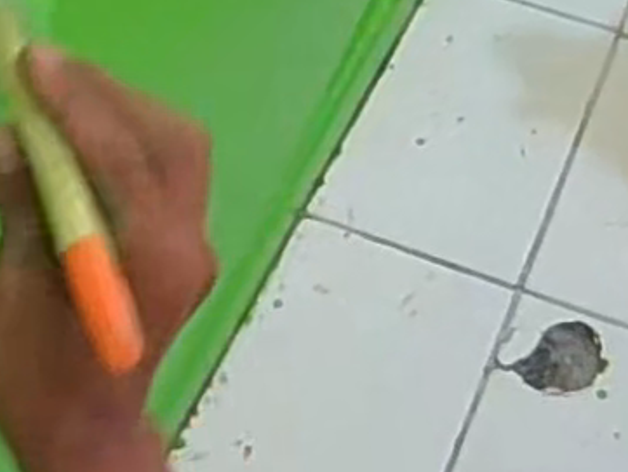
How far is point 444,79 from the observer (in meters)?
1.028

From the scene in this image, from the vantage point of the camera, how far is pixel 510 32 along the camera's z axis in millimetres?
1047

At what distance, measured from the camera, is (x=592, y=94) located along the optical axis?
101.6cm

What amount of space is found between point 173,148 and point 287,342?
1.531 ft

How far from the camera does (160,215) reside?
0.410 meters

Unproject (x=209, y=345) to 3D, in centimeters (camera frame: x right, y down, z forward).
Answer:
(-7.4, 7.8, 85.8)

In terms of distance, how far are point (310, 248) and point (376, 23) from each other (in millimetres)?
216

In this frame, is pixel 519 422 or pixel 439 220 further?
pixel 439 220

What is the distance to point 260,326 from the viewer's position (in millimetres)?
882

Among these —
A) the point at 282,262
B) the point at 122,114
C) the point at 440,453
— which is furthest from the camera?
the point at 282,262

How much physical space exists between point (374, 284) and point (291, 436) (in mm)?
141

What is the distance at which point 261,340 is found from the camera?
87.5 cm

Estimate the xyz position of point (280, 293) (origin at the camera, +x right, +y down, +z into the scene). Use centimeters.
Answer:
(-2.5, 4.3, 90.2)

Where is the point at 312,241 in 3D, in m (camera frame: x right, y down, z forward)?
(-0.001, 0.004, 0.929)

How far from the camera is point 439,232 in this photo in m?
0.941

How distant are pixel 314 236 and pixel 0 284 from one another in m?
0.536

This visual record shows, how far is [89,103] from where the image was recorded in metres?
0.398

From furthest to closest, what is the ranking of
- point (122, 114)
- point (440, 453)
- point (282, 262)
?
point (282, 262) > point (440, 453) > point (122, 114)

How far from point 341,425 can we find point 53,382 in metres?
0.449

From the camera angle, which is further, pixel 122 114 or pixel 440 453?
pixel 440 453

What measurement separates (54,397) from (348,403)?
455mm

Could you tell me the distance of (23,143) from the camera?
0.404 m
